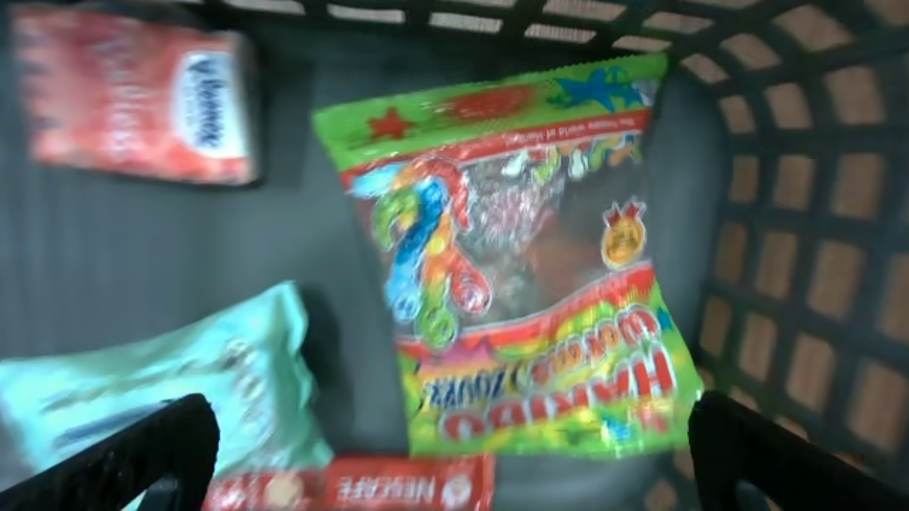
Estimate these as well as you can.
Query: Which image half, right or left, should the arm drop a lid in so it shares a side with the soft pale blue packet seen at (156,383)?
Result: left
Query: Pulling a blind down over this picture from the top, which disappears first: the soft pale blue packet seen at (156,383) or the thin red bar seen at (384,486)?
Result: the soft pale blue packet
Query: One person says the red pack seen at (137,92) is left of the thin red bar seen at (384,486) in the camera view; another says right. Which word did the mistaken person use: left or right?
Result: right
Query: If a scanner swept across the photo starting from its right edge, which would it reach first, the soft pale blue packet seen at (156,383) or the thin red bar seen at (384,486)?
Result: the thin red bar
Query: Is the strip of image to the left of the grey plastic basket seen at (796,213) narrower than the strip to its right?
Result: no
